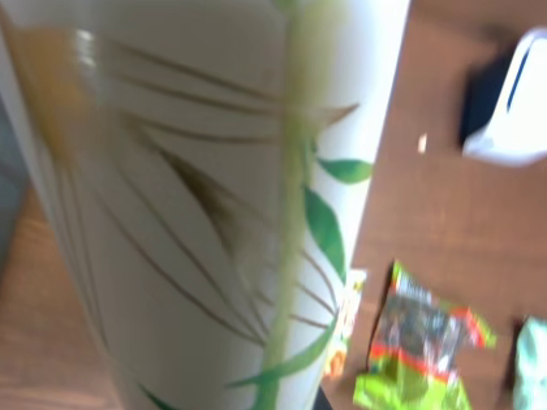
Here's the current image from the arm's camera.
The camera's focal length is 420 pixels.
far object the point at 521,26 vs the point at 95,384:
point at 521,26
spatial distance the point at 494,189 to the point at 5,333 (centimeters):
59.6
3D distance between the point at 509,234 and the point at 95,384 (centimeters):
52.4
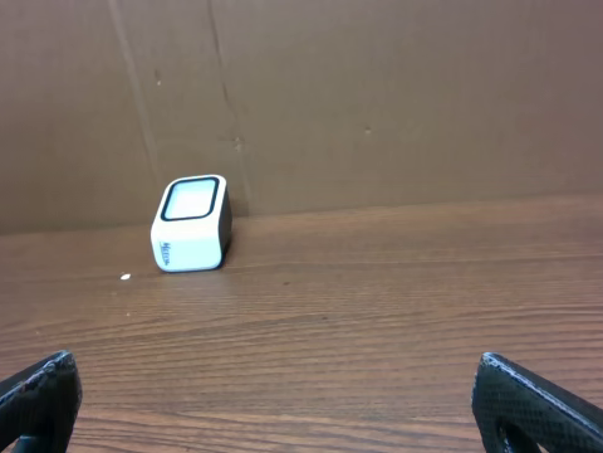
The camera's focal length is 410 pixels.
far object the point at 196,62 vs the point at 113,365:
point at 196,62
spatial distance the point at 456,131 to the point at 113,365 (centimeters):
51.1
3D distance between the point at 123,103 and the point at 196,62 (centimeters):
13.5
